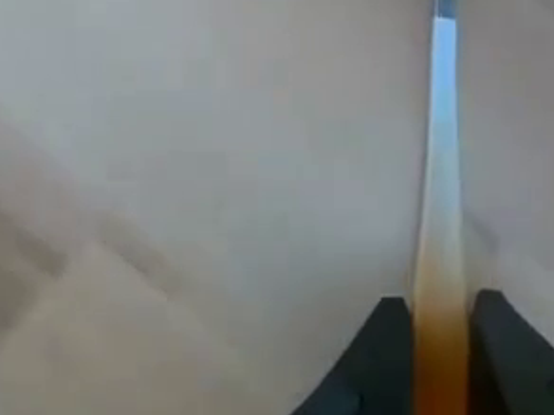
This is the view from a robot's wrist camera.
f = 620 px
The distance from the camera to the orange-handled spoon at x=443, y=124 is 104 mm.
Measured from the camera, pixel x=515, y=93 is 103 mm away.
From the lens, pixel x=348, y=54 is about 109 mm away.
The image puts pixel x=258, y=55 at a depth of 112 mm.
